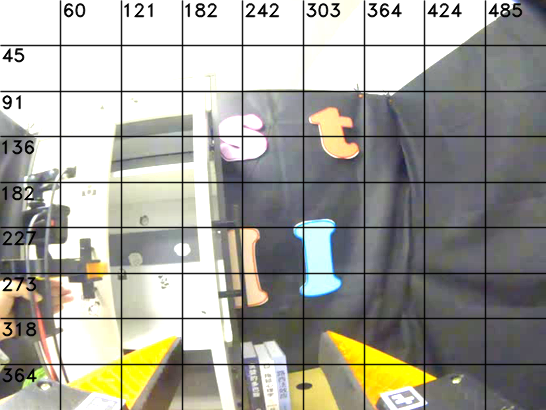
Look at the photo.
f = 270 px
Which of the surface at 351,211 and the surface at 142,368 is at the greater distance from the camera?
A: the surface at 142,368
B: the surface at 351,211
B: the surface at 351,211
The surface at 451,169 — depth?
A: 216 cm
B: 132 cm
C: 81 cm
C: 81 cm
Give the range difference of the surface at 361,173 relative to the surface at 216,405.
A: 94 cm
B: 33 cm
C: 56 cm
C: 56 cm
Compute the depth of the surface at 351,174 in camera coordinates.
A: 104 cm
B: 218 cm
A: 104 cm
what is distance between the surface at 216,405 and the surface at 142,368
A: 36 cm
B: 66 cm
B: 66 cm
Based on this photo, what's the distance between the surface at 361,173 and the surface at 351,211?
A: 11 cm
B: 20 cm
B: 20 cm
